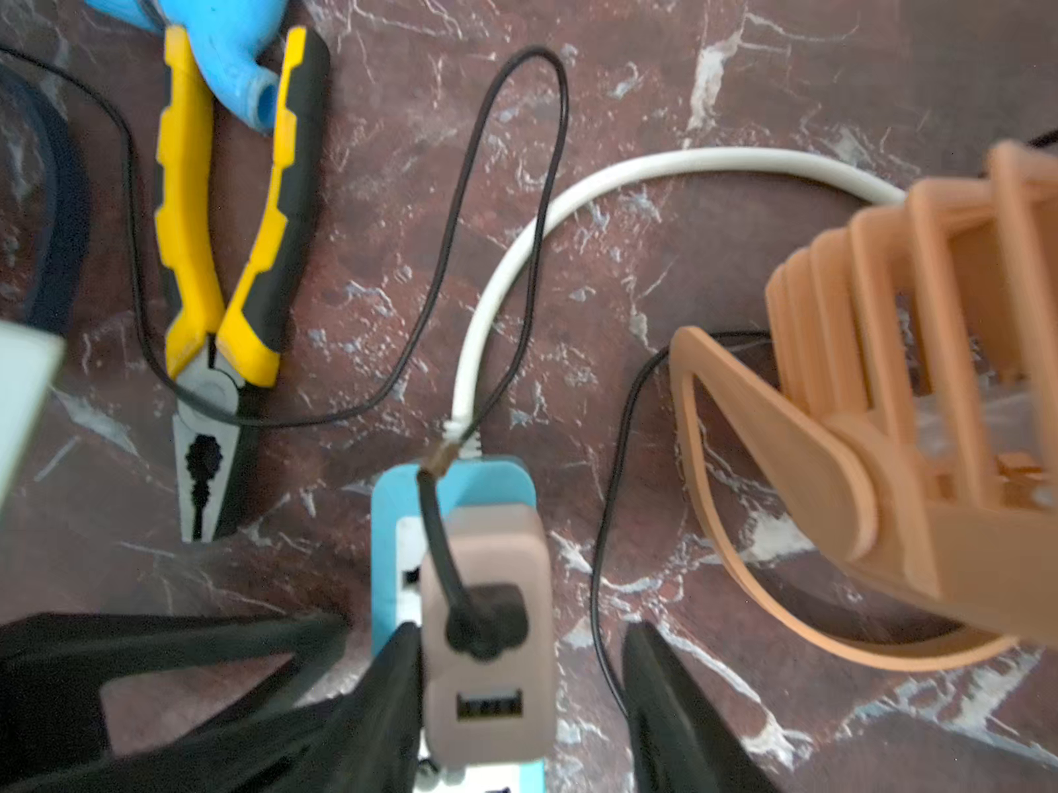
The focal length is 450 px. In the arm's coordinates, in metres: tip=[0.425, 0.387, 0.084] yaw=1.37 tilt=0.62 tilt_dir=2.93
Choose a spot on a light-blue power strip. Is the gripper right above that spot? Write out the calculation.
Light-blue power strip: pixel (491, 480)
Where the gripper would land: (527, 646)
Error right in the picture ≈ -0.011 m
Error up in the picture ≈ 0.032 m
Picture right, in the arm's axes = (cos(yaw), sin(yaw)) = (cos(1.37), sin(1.37)) = (0.199, 0.980)
Picture up, in the arm's axes = (-sin(yaw), cos(yaw)) = (-0.980, 0.199)
Move = error right * picture right + error up * picture up = -0.011 * (0.199, 0.980) + 0.032 * (-0.980, 0.199) = (-0.034, -0.004) m
Target = tip + move = (0.425, 0.387) + (-0.034, -0.004) = (0.391, 0.383) m
Length of the move = sqrt((-0.034)^2 + (-0.004)^2) = 0.034 m
Lined up (within 0.02 m)? 0.034 >= 0.02, so no
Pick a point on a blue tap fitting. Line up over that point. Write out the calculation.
Blue tap fitting: pixel (231, 28)
Where the gripper would land: (527, 646)
Error right in the picture ≈ -0.106 m
Error up in the picture ≈ 0.179 m
Picture right, in the arm's axes = (cos(yaw), sin(yaw)) = (cos(1.37), sin(1.37)) = (0.199, 0.980)
Picture up, in the arm's axes = (-sin(yaw), cos(yaw)) = (-0.980, 0.199)
Move = error right * picture right + error up * picture up = -0.106 * (0.199, 0.980) + 0.179 * (-0.980, 0.199) = (-0.197, -0.068) m
Target = tip + move = (0.425, 0.387) + (-0.197, -0.068) = (0.228, 0.319) m
Length of the move = sqrt((-0.197)^2 + (-0.068)^2) = 0.208 m
Lined up to begin with (within 0.02 m)? 0.208 >= 0.02, so no
